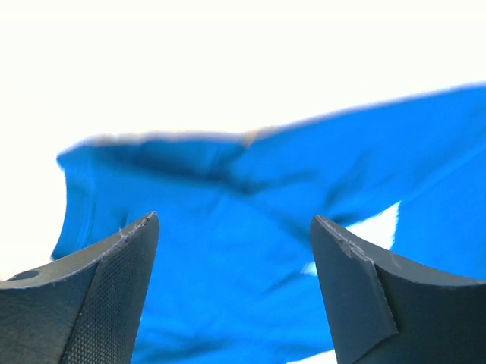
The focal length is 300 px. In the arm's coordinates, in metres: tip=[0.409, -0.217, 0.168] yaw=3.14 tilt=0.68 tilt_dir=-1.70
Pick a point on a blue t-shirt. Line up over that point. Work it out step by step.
Blue t-shirt: pixel (228, 197)
Spot straight below the gripper: (222, 171)
Offset right in the image ≈ 0.007 m
Offset up in the image ≈ -0.027 m
Image right, in the arm's axes = (cos(yaw), sin(yaw)) = (cos(3.14), sin(3.14)) = (-1.000, 0.002)
Image up, in the arm's axes = (-sin(yaw), cos(yaw)) = (-0.002, -1.000)
Move = offset right · image right + offset up · image up = 0.007 · (-1.000, 0.002) + (-0.027) · (-0.002, -1.000) = (-0.007, 0.027) m
New position = tip + move = (0.409, -0.217) + (-0.007, 0.027) = (0.402, -0.190) m
Length of the move = √((-0.007)² + 0.027²) = 0.028 m
Lined up already (within 0.02 m)? 0.028 ≥ 0.02, so no
